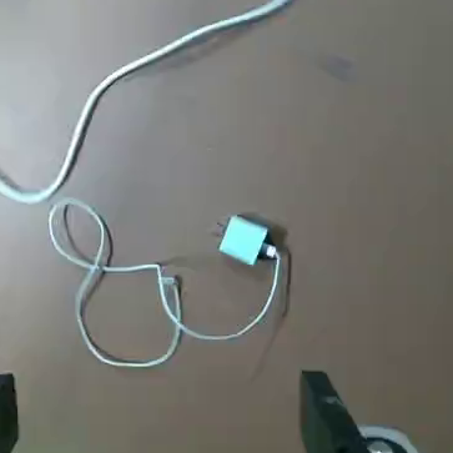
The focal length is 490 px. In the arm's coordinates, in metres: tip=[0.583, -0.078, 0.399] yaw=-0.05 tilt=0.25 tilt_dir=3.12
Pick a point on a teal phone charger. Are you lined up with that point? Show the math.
Teal phone charger: pixel (247, 241)
Spot straight below the gripper: (272, 212)
Gap right in the image ≈ -0.024 m
Gap up in the image ≈ -0.028 m
Image right, in the arm's axes = (cos(yaw), sin(yaw)) = (cos(-0.05), sin(-0.05)) = (0.999, -0.050)
Image up, in the arm's axes = (-sin(yaw), cos(yaw)) = (0.050, 0.999)
Move = gap right × image right + gap up × image up = -0.024 × (0.999, -0.050) + (-0.028) × (0.050, 0.999) = (-0.025, -0.027) m
Goal = tip + move = (0.583, -0.078) + (-0.025, -0.027) = (0.558, -0.105) m
Length of the move = √((-0.025)² + (-0.027)²) = 0.037 m
Lined up (within 0.02 m)? 0.037 ≥ 0.02, so no
